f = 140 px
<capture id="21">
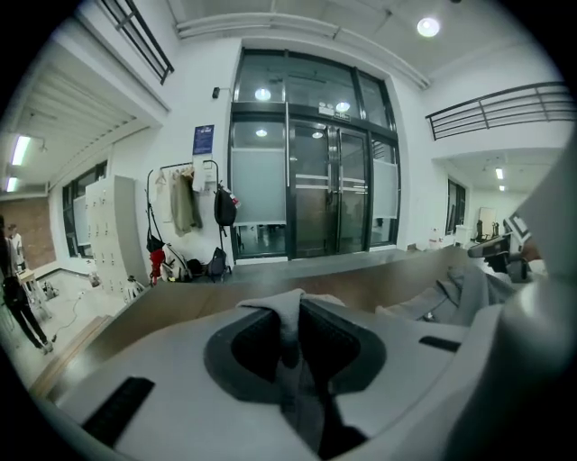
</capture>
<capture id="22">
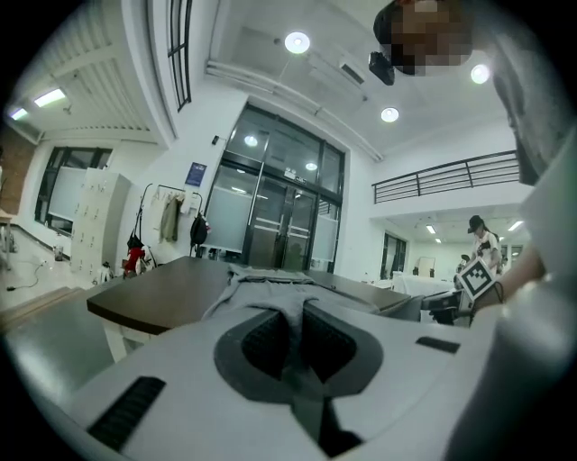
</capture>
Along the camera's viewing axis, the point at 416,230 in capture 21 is 2.48 m out.
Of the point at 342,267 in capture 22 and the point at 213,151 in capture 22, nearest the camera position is the point at 213,151 in capture 22.
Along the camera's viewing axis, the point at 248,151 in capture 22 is 2.86 m out.
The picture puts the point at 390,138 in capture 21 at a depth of 2.25 m.
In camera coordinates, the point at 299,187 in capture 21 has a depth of 2.16 m.
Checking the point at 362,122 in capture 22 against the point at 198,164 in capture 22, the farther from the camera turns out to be the point at 362,122 in capture 22.
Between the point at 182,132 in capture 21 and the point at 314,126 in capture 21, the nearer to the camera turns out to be the point at 182,132 in capture 21.
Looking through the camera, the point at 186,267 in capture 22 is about 0.56 m away.
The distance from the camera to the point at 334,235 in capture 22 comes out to 3.89 m.
